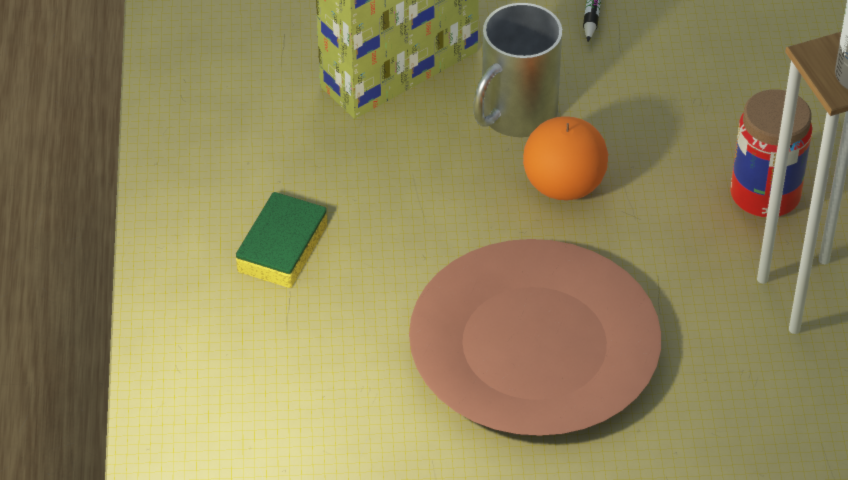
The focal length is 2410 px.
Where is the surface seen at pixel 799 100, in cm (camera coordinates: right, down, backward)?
(36.3, -13.5, -233.2)

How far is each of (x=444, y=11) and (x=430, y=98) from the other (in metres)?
0.10

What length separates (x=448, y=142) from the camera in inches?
96.90

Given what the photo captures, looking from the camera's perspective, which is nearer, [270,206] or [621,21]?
[270,206]

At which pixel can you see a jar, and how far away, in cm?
(764, 152), 231.8 cm

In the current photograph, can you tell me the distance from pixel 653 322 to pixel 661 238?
122mm

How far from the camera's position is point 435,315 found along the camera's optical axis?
7.528 ft

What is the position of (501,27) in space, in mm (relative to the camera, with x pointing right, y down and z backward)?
(79, -215, -2446)

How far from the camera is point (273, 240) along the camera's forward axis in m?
2.34

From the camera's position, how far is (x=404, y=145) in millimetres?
2459

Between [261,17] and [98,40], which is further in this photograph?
[98,40]

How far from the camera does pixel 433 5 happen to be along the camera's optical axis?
2.45 metres

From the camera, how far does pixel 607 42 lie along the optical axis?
255.7 cm

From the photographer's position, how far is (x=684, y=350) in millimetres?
2282

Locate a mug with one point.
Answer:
(519, 69)

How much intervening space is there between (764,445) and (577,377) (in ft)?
0.61

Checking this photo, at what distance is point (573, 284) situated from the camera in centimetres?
232.6

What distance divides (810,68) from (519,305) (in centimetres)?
39.1

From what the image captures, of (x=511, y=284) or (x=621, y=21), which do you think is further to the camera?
(x=621, y=21)
